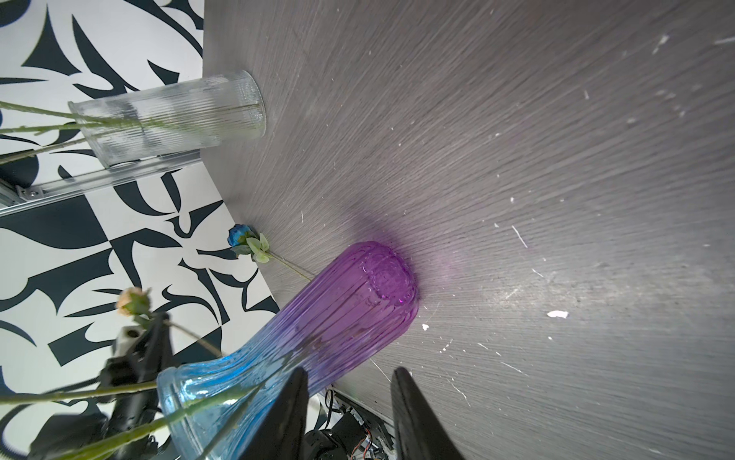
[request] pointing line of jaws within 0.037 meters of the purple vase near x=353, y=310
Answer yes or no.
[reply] no
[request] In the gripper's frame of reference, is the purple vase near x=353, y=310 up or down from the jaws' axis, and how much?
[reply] down by 0.082 meters
